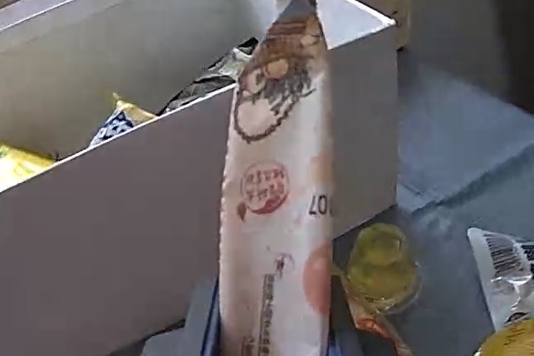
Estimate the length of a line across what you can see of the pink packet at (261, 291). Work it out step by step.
Real size ~ 2.4 cm
Opposite edges: (219, 288), (329, 297)
Apparent size = sqrt((329 - 219)**2 + (297 - 288)**2) = 110 px
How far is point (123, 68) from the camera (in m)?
0.381
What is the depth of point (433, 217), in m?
0.294
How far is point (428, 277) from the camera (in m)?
0.263
